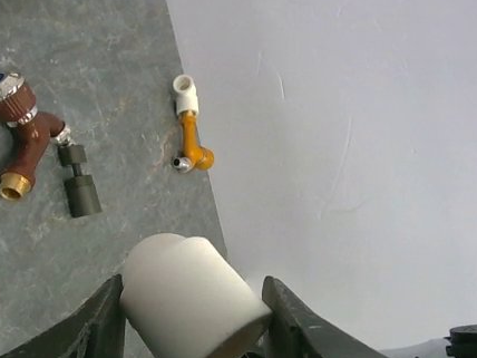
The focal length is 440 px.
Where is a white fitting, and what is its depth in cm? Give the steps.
Pixel: (185, 88)
Edge pixels: (182, 74), (187, 110)
Apparent size = sqrt((187 - 182)^2 + (110 - 74)^2) = 36 px
Real size: about 5.9 cm
Distance = focal length * real size / apparent size = 440 * 5.9 / 36 = 72.1 cm
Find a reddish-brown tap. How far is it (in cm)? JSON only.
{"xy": [7, 95], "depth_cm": 34.3}
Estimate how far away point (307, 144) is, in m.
0.812
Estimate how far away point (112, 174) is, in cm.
52.3
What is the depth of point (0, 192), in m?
0.350
